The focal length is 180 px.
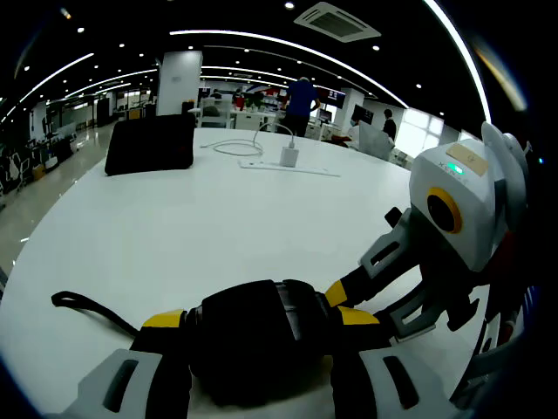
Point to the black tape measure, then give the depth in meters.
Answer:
(257, 345), 0.063 meters

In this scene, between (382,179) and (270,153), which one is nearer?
(270,153)

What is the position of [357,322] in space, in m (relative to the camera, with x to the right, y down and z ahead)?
(0.046, 0.053, 0.078)

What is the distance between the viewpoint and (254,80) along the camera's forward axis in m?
4.994

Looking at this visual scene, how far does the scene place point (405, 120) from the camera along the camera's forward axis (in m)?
4.295

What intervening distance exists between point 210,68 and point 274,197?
6.787 metres

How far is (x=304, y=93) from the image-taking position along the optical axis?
2.462m

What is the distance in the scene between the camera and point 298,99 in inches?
99.24

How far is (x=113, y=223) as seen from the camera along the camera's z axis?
201mm

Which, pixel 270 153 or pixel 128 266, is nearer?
pixel 128 266

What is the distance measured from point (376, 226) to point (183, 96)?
6027 mm

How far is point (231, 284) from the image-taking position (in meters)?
0.175

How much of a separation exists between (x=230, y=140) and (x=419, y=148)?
6182 millimetres

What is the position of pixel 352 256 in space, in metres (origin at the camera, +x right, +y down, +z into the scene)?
(0.118, 0.049, 0.239)

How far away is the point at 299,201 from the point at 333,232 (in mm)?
95

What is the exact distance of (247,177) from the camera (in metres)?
0.387

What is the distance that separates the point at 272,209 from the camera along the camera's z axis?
0.986ft

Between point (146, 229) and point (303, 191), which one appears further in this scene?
point (303, 191)
